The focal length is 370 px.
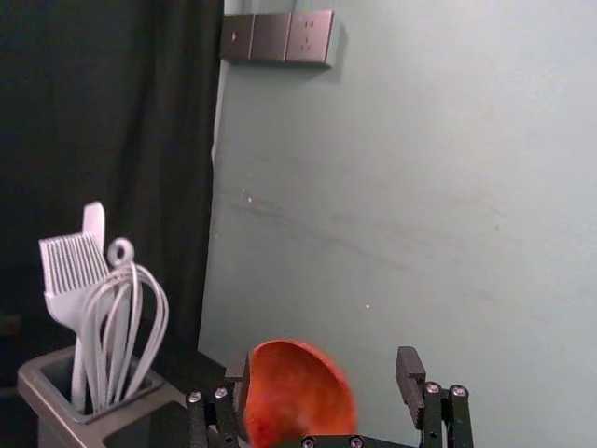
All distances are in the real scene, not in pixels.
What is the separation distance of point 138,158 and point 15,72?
0.247 m

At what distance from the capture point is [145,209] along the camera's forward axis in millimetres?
827

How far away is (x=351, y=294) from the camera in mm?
731

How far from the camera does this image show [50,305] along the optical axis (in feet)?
0.678

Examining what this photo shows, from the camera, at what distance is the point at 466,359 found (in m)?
0.629

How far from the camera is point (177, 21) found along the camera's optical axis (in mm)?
743

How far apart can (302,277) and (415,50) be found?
48.0cm

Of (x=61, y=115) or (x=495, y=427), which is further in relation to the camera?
(x=61, y=115)

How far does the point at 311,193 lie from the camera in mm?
756

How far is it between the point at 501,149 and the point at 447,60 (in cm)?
17.1

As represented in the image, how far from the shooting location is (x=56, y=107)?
660mm

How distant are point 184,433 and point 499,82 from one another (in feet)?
2.025

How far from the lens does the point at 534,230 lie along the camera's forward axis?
559mm

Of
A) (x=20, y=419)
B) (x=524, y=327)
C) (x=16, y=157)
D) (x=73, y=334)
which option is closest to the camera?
(x=20, y=419)

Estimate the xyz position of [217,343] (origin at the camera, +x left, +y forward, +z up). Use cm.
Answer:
(20.6, 94.4, -30.7)

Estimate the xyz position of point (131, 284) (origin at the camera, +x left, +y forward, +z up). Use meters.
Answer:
(0.095, 0.209, -0.034)

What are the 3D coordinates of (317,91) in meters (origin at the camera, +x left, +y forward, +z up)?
(-0.039, 0.723, 0.264)

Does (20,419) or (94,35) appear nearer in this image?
(20,419)

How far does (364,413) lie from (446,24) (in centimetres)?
73.2

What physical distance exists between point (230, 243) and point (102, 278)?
0.681m

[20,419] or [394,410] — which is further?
[394,410]

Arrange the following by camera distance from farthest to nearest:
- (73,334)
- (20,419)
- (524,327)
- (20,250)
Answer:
(20,250) → (524,327) → (73,334) → (20,419)

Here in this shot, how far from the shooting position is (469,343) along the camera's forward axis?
625 mm
